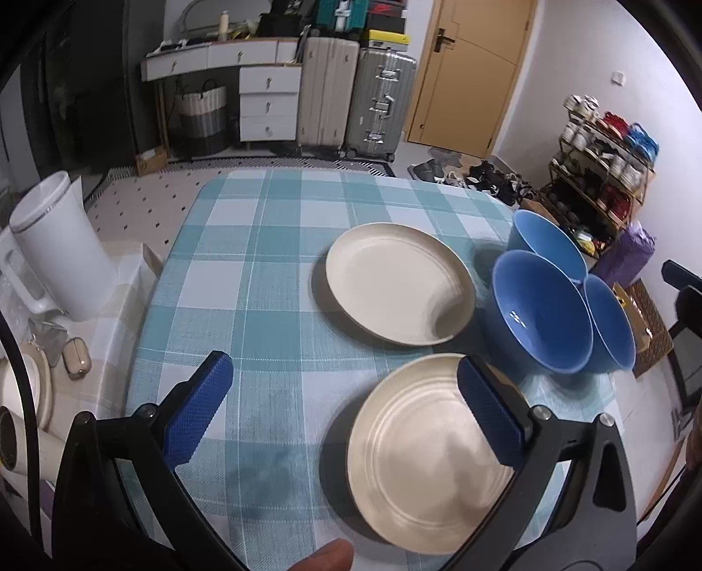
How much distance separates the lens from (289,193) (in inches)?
21.27

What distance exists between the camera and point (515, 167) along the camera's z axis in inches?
91.50

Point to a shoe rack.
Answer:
(605, 153)

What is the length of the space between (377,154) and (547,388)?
6.442 feet

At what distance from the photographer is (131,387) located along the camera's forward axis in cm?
23.3

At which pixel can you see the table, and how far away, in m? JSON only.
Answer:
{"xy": [263, 264], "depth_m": 0.400}

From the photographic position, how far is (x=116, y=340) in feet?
1.200

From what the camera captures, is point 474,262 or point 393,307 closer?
point 393,307

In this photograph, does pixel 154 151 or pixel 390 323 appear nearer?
pixel 390 323

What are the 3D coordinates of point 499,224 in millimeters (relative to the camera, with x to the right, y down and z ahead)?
(401, -129, 597)

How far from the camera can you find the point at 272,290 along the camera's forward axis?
0.371 meters

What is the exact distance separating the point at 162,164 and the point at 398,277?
204.7 centimetres

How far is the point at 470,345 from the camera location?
350 mm

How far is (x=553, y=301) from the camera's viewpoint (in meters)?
0.343

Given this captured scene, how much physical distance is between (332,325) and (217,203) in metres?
0.351

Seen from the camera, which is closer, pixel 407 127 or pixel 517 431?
pixel 517 431

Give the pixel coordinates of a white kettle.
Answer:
[57,250]

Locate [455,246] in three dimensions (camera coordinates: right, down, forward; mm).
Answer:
(224, -57, 501)

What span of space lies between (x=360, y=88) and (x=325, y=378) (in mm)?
1856

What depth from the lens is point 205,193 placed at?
51.0 centimetres
